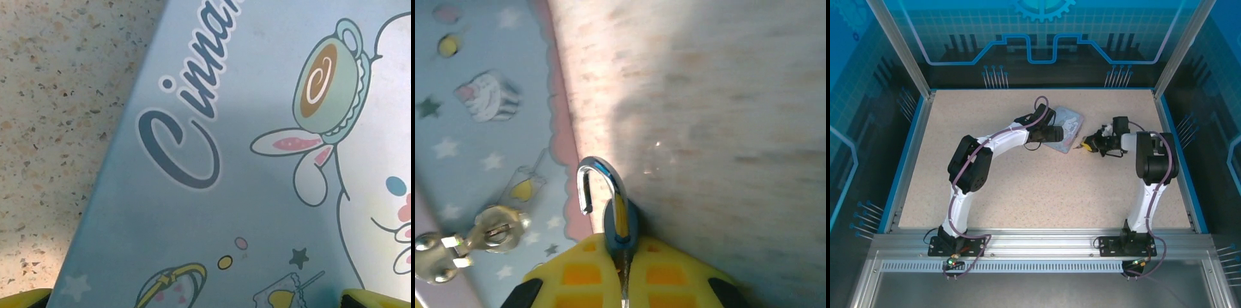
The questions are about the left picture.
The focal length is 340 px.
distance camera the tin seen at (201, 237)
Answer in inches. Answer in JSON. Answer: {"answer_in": 3.1}
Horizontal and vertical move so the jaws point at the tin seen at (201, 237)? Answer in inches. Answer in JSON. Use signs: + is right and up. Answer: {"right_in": 0.0, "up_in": 1.0}
